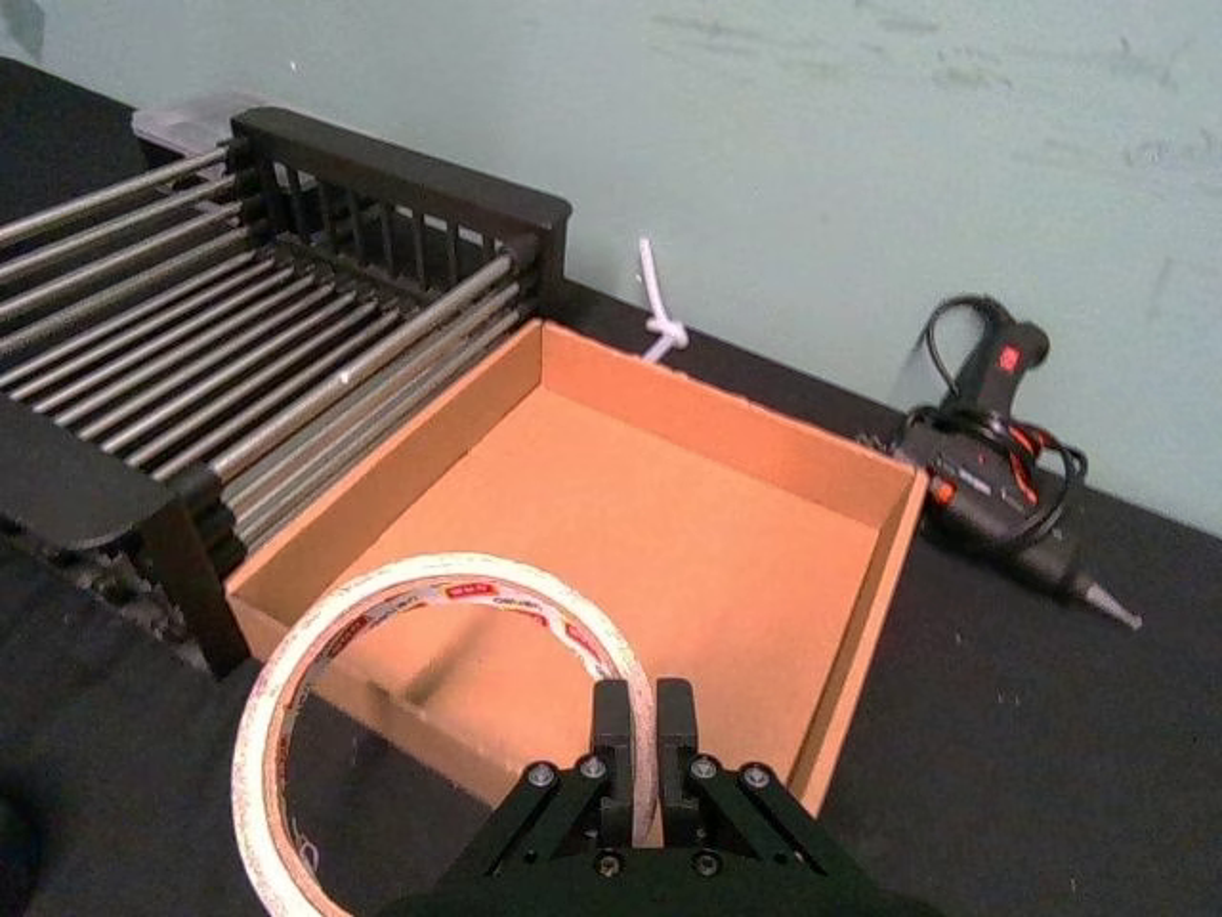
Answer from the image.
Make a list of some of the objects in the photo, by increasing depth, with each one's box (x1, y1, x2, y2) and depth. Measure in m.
- brown cardboard box: [229, 323, 924, 812]; 0.332 m
- black metal dish rack: [0, 109, 571, 674]; 0.385 m
- white plastic stick: [640, 237, 687, 363]; 0.434 m

